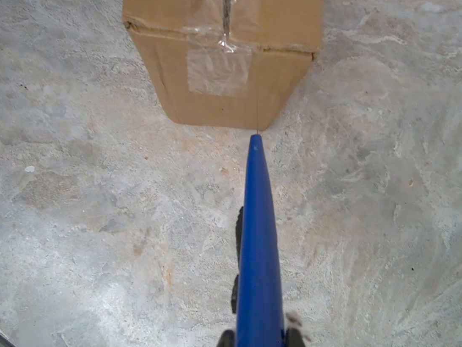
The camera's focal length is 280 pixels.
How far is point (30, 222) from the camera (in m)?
0.294
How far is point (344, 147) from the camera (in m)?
0.359
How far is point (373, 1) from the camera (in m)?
0.390
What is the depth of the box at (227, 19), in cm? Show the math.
True size ≈ 12.6 cm
Edge pixels: (123, 19), (321, 19)
Apparent size = 321 - 123 = 198 px
Distance = focal length · true size / apparent size = 280 · 12.6 / 198 = 17.8 cm
